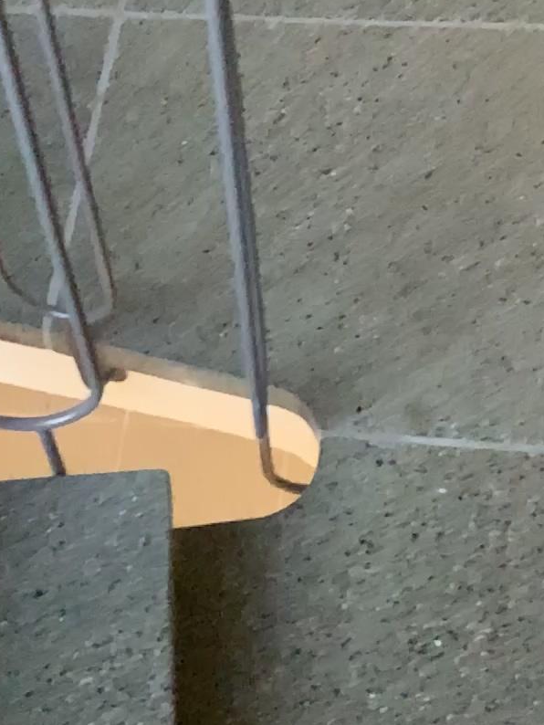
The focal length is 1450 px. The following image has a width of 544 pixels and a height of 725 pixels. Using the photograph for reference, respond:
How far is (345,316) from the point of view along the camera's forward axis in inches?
70.8

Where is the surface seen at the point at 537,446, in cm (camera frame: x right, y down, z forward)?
(31, 10, 169)

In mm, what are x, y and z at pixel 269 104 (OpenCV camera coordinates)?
(-3, -360, 2005)

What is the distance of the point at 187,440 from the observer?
5.14 ft

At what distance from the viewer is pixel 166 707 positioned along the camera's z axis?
144 centimetres

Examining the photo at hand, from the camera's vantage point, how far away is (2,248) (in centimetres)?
175

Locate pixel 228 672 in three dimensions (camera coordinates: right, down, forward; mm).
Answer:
(-46, 327, 1567)

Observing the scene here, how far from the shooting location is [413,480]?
1672 millimetres

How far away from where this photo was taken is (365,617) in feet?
5.21

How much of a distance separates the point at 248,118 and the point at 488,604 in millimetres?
777

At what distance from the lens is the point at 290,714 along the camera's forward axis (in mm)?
1537

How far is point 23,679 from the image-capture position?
1.43 metres

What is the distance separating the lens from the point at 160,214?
1923 millimetres
